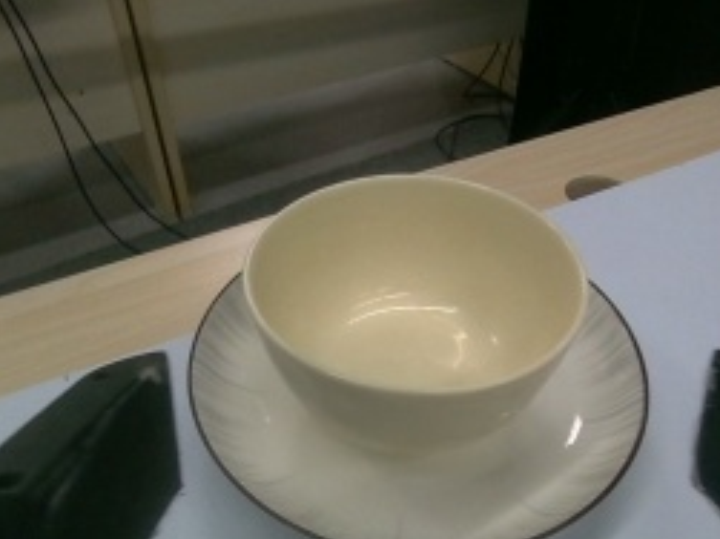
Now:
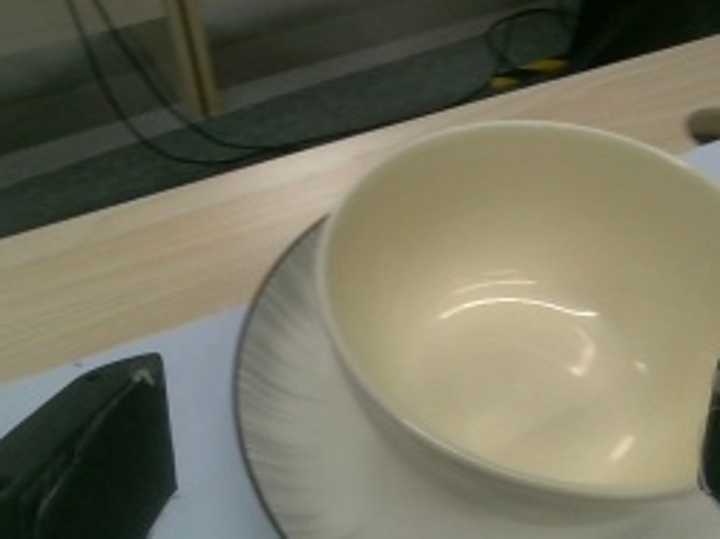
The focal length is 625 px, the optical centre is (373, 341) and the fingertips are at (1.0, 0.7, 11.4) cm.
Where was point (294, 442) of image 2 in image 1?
[237, 417]
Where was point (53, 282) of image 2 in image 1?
[45, 325]
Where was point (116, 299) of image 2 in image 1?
[97, 335]
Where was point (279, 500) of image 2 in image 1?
[227, 454]
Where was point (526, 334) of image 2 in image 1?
[411, 329]
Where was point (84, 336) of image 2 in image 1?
[72, 363]
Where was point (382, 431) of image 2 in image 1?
[307, 402]
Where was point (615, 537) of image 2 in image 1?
[486, 458]
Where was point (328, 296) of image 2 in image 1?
[255, 301]
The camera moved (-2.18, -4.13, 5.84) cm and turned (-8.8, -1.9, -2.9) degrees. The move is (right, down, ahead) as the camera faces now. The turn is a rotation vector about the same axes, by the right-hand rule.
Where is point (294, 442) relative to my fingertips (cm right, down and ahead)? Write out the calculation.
Same point in image 1: (237, 417)
Lens distortion: small
With the camera's turn undone = (237, 417) rotated by (8.8, 1.9, 2.9) degrees = (258, 314)
Parallax in y = 314 - 442 = -128 px
Pixels from centre = 314 - 341 = -27 px
Depth = (focal length × move down - pixels from centre × move ahead) / parallax = (625 × (-4.13) - (-27) × 5.84) / (-128) = (-2581.25 - (-157.68)) / (-128) = -2423.57 / (-128) = 18.9 cm
Right of the camera = (x - centre x) × depth / focal length = (294 - 373) × 18.9 / 625 = -2.4 cm
Down from the camera = (y - centre y) × depth / focal length = (442 - 341) × 18.9 / 625 = 3.1 cm
From the fingertips = (right, down, depth) - fingertips = (-2.4, 3.1, 18.9) - (1.0, 0.7, 11.4) = (-3.4, 2.4, 7.5) cm
Between the fingers? no
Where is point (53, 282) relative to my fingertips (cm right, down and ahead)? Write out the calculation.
Same point in image 1: (45, 325)
Lens distortion: small
With the camera's turn undone = (45, 325) rotated by (8.8, 1.9, 2.9) degrees = (69, 213)
Parallax in y = 213 - 282 = -69 px
Pixels from centre = 213 - 341 = -128 px
Depth = (focal length × move down - pixels from centre × move ahead) / parallax = (625 × (-4.13) - (-128) × 5.84) / (-69) = (-2581.25 - (-747.52)) / (-69) = -1833.73 / (-69) = 26.6 cm
Right of the camera = (x - centre x) × depth / focal length = (53 - 373) × 26.6 / 625 = -13.6 cm
Down from the camera = (y - centre y) × depth / focal length = (282 - 341) × 26.6 / 625 = -2.5 cm
From the fingertips = (right, down, depth) - fingertips = (-13.6, -2.5, 26.6) - (1.0, 0.7, 11.4) = (-14.6, -3.2, 15.2) cm
Between the fingers? no
